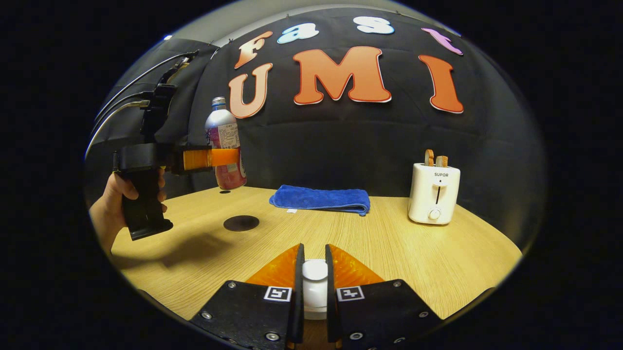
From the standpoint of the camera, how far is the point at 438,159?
0.363 m

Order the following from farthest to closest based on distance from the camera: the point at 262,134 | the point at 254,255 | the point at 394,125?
the point at 262,134 → the point at 394,125 → the point at 254,255

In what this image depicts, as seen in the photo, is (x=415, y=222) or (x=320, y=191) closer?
(x=415, y=222)

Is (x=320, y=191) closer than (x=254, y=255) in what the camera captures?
No

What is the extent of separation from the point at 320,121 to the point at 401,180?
394mm

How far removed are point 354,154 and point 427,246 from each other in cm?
41.7

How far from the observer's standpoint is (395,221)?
0.365 m

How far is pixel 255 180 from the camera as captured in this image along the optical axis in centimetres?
72.3

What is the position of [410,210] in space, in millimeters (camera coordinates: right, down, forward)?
(270, 98, 361)

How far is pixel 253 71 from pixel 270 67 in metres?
0.112

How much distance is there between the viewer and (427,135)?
1.374 feet

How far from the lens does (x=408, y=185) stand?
20.08 inches

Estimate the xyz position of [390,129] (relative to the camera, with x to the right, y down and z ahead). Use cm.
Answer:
(27.0, -19.6, 46.8)

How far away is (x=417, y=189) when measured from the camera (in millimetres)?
334

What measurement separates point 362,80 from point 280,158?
48.7 centimetres

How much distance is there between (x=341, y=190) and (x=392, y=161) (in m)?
0.231

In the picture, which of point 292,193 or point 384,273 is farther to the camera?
point 292,193

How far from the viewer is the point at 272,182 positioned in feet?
2.280

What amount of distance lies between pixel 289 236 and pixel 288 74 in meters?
0.678

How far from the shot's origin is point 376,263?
0.712ft

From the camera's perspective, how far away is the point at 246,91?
1.975ft

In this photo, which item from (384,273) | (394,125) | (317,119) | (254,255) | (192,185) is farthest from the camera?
(192,185)

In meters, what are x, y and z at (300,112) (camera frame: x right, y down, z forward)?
(-0.050, -0.297, 0.555)
